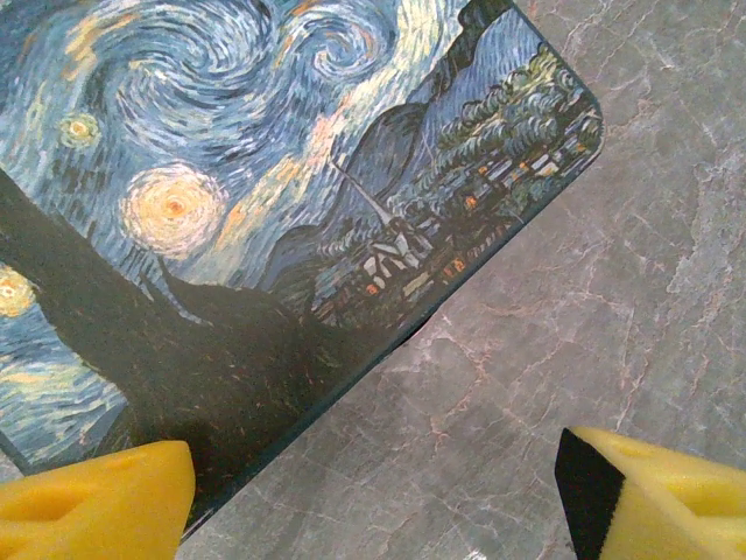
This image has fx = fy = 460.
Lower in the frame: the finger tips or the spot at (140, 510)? The spot at (140, 510).
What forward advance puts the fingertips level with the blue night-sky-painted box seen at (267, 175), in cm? 4.5 centimeters.
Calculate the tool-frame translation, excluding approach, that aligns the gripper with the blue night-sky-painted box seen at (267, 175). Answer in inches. 1.1 inches left / 1.8 inches up.
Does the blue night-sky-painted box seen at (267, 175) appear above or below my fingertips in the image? Above.
